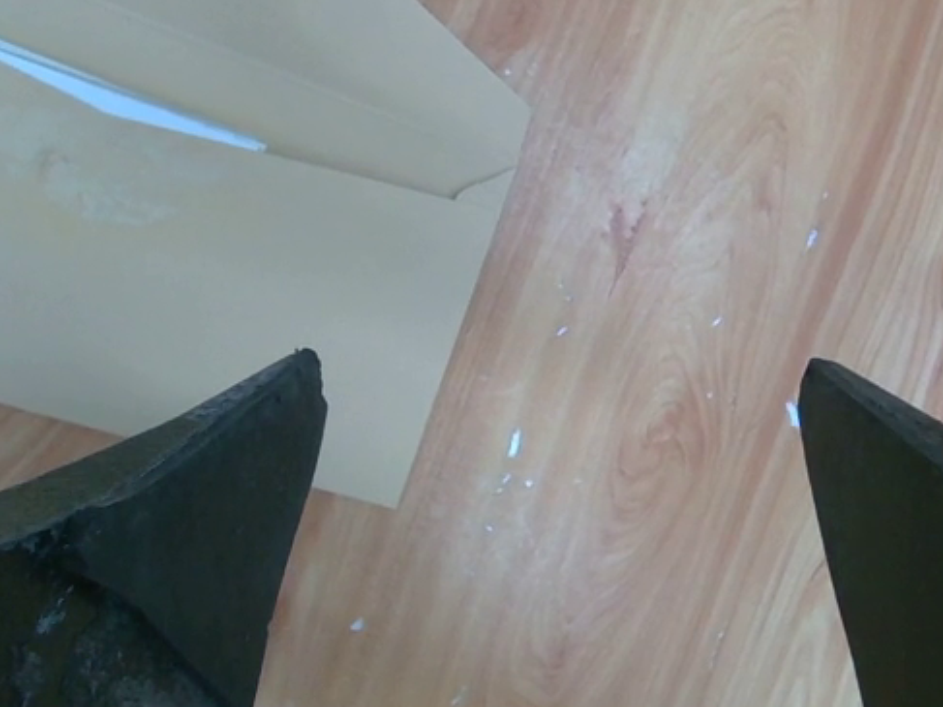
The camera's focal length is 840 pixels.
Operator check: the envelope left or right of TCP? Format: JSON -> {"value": "left"}
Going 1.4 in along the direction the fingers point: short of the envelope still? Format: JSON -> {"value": true}
